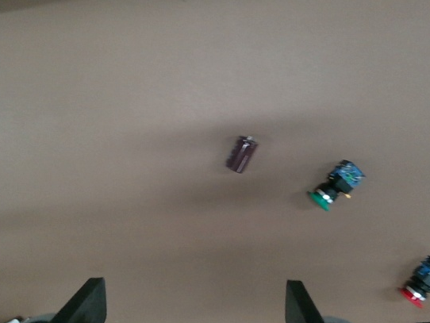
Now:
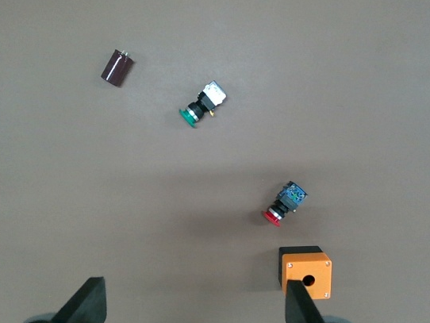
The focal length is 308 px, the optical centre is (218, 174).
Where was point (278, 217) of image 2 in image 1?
[421, 298]
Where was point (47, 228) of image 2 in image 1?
[168, 314]
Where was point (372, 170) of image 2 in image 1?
out of view
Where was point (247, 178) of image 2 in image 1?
[380, 255]
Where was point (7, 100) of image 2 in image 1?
[124, 192]
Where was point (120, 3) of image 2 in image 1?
[240, 84]
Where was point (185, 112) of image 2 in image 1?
[316, 194]
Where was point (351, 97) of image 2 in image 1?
out of view
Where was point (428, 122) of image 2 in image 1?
out of view
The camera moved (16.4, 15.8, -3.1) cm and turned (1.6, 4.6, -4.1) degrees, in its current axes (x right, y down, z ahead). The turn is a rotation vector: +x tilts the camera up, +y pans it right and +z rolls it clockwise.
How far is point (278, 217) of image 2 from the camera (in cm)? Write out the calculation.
Match in image 1: (421, 298)
Lens distortion: small
Without the rotation = (421, 298) rotated by (-1.6, -4.6, 4.1) degrees = (380, 315)
Shift in x = 380 − 278 = 102 px
Pixels from centre = 380 − 218 = 162 px
Depth = (focal length × move right − pixels from centre × move ahead) ÷ shift = (308 × 16.4 − 162 × (-3.1)) ÷ 102 = (5051.2 − (-502.2)) ÷ 102 = 5553.4 ÷ 102 = 54.4 cm
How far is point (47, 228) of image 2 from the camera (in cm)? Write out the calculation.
Match in image 1: (168, 314)
Lens distortion: small
Without the rotation = (168, 314) rotated by (-1.6, -4.6, 4.1) degrees = (131, 322)
Shift in y = 322 − 228 = 94 px
Pixels from centre = 322 − 174 = 148 px
Depth = (focal length × move down − pixels from centre × move ahead) ÷ shift = (308 × 15.8 − 148 × (-3.1)) ÷ 94 = (4866.4 − (-458.8)) ÷ 94 = 5325.2 ÷ 94 = 56.7 cm
